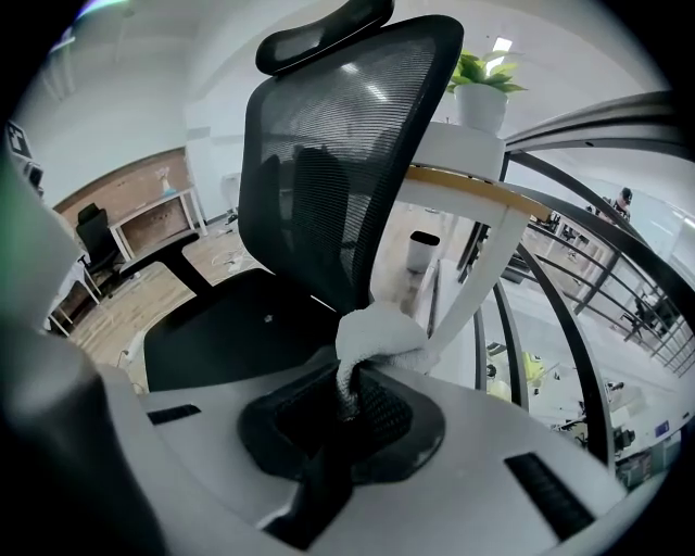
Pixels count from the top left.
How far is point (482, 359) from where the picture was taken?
43.0 cm

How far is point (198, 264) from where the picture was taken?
134.0 cm

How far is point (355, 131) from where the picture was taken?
17.6 cm

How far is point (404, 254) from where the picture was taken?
149.2 cm

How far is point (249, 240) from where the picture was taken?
42.1 cm

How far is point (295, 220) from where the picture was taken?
28.7 cm

